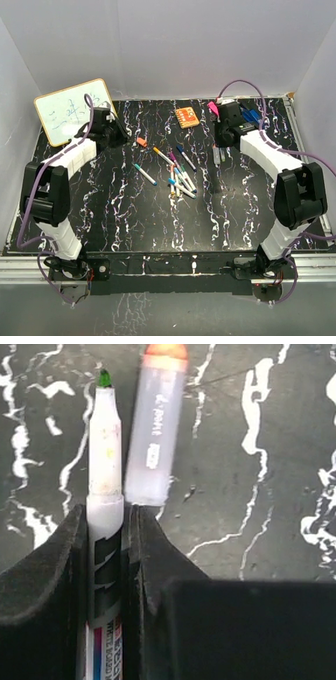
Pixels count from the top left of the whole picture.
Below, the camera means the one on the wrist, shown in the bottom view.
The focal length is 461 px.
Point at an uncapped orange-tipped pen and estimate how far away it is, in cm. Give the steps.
Position in the image: (156, 416)
Endpoints: (136, 403), (180, 410)
Apparent size = √((180 - 136)² + (410 - 403)²) = 45 px
Physical size ≈ 2.3 cm
Depth = focal length × physical size / apparent size = 461 × 2.3 / 45 = 23.6 cm
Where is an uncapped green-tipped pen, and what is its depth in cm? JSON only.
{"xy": [105, 440], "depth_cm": 13.8}
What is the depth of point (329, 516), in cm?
26.3
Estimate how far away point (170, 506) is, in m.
0.260
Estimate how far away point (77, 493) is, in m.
0.258
